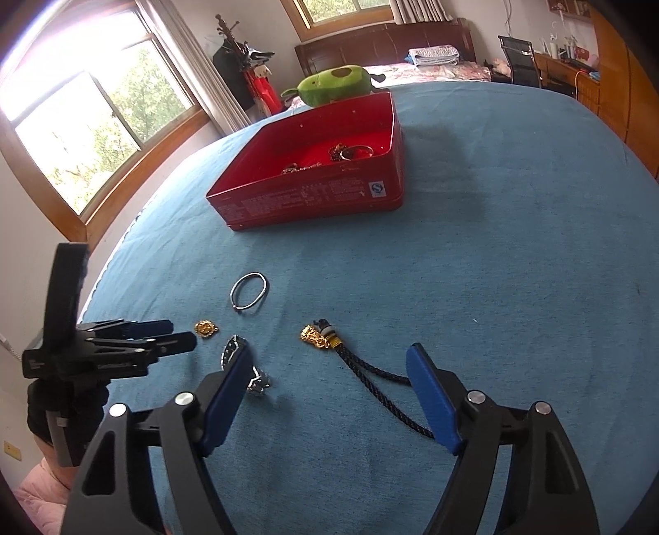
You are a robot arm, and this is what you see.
Give an estimate of the distance between the spot at (460, 226) and the spot at (330, 93). Measure in cm. Number only. 48.9
Guess how far the spot at (351, 137) is from the lens. Measure in cm. Number only. 39.7
Is the spot at (344, 187) in front of the spot at (330, 93), as seen from the camera? Yep
how far the spot at (351, 137) from the spot at (297, 198)
Measure in cm. Number only. 21.4
Less than 12 cm between the lens and the spot at (329, 399)? Nope
Can you tell how far the spot at (460, 226) is from the camera in cm? Number only. 22.0
